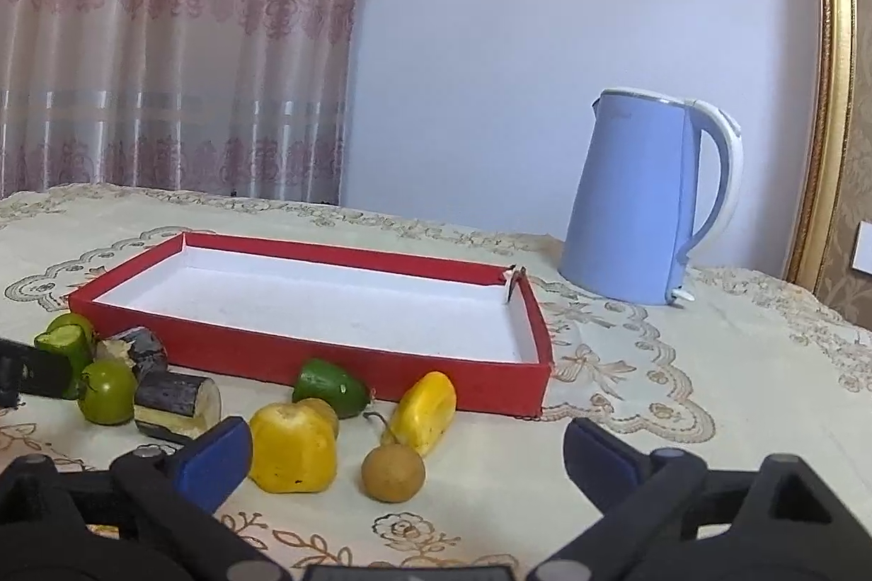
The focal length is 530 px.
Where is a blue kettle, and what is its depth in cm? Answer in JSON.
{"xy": [630, 236], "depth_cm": 52.8}
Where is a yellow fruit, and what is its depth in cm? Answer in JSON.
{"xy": [395, 466], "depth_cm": 21.2}
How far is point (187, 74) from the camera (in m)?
1.07
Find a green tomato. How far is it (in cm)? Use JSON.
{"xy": [107, 383], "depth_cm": 22.9}
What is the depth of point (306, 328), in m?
0.38
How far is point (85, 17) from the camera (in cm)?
84.7
